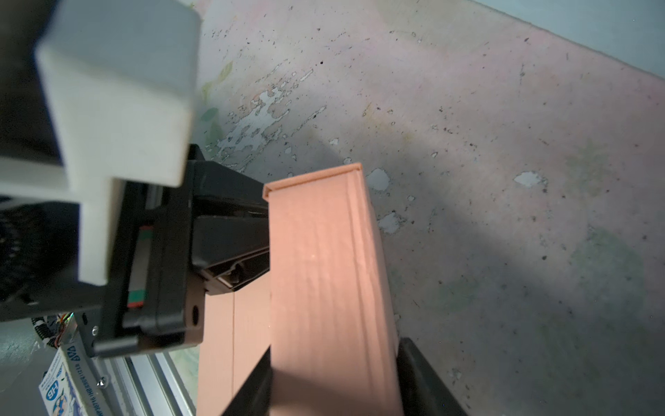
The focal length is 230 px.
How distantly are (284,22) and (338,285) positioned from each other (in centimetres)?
30.4

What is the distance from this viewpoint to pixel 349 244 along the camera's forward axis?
86 mm

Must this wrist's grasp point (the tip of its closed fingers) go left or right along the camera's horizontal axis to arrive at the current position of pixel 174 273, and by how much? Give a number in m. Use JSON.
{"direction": "left", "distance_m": 0.062}

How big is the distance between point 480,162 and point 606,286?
0.314 ft

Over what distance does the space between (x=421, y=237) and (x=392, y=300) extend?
4.7 cm

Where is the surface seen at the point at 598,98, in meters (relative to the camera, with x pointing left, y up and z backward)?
(-0.168, 0.072, -0.151)

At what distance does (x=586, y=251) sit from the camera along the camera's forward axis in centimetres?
13.8

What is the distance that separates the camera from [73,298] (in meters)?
0.096

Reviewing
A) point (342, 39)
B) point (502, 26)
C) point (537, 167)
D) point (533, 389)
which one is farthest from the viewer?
point (342, 39)

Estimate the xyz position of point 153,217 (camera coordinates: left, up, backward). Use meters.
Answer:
(0.078, 0.000, -0.099)

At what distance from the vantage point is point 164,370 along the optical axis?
0.761 ft

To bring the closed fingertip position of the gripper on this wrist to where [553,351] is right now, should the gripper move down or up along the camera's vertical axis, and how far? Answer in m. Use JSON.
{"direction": "down", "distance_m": 0.021}

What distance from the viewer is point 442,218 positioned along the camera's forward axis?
169 millimetres

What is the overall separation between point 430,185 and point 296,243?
12.6cm

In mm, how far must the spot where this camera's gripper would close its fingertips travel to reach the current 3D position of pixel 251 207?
75

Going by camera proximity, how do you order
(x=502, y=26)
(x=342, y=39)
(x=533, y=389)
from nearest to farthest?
(x=533, y=389)
(x=502, y=26)
(x=342, y=39)

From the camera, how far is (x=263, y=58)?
27.0cm

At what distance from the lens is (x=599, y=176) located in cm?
14.3

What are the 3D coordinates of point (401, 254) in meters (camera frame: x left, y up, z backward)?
(-0.047, -0.025, -0.174)

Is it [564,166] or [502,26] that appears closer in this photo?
[564,166]

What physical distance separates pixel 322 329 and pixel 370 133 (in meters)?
0.164

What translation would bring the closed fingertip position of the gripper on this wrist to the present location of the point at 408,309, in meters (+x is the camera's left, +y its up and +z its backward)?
(-0.050, -0.009, -0.071)

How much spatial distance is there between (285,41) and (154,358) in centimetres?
34.5

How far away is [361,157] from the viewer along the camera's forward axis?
0.201 metres

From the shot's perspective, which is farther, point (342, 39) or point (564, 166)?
point (342, 39)

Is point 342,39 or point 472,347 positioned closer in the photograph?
point 472,347

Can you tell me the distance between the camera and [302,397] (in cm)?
7.4
